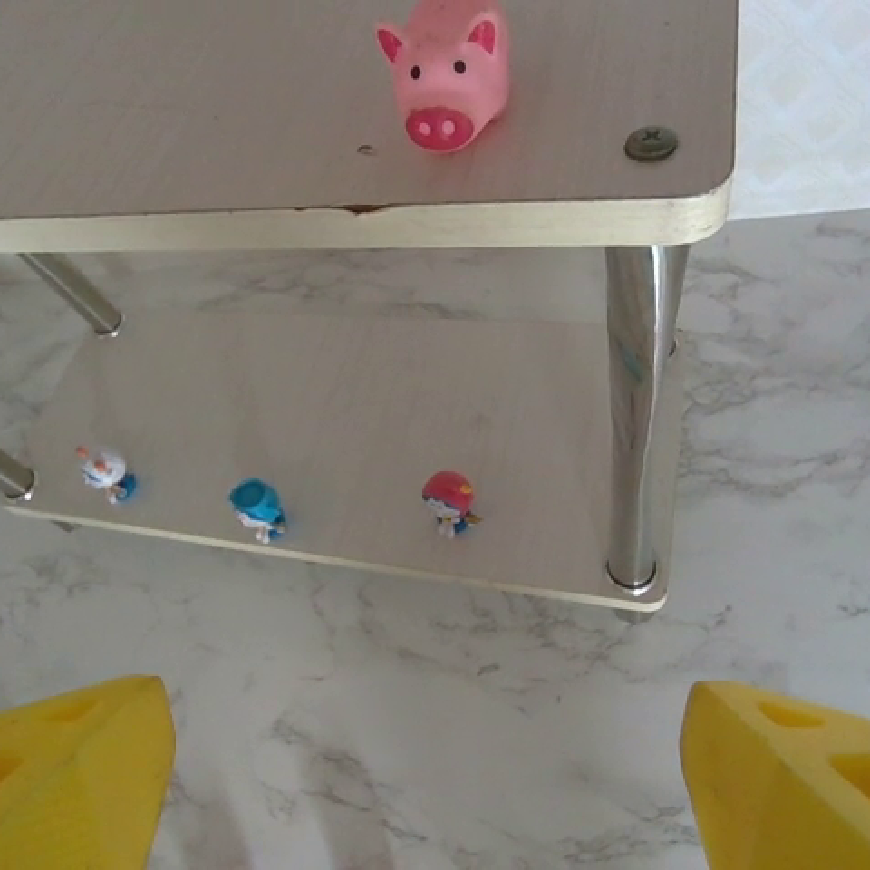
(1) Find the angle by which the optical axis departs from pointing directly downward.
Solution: 34 deg
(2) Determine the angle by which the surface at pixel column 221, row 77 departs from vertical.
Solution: 90 deg
